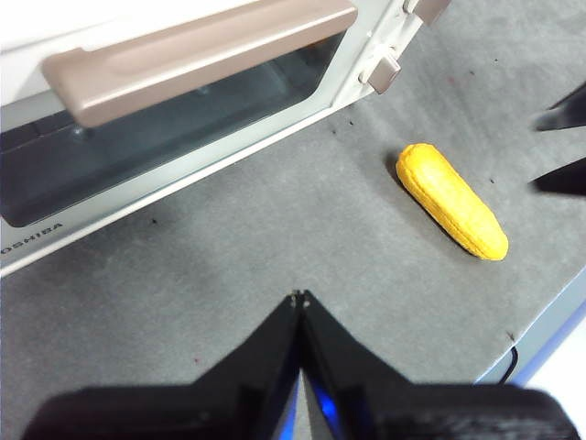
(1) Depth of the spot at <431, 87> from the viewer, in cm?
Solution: Estimated at 48.8 cm.
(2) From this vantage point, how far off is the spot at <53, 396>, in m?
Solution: The spot at <53, 396> sits about 0.268 m away.
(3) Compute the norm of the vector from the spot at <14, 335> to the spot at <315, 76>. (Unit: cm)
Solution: Roughly 28.4 cm in a straight line.
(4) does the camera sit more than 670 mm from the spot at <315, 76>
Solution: no
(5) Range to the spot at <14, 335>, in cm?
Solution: 27.4 cm.
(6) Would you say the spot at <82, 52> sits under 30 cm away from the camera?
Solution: yes
